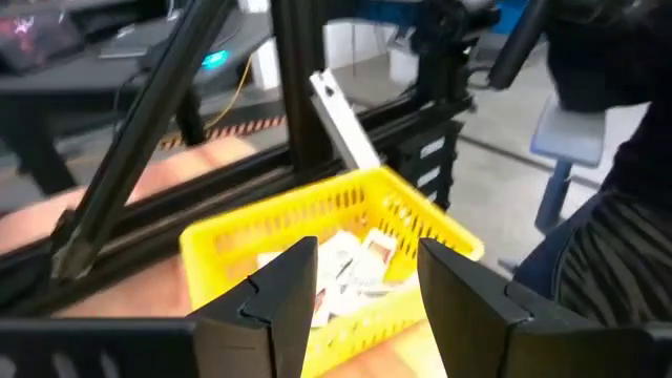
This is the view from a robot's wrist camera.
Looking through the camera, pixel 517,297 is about 6.5cm away.
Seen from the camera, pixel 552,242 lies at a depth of 56.0cm.
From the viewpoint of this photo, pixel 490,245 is 125.8cm away.
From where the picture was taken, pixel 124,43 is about 64.8cm away.
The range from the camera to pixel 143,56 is 56.6cm.
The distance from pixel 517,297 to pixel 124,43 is 79.7cm.
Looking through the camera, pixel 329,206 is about 26.0cm away.
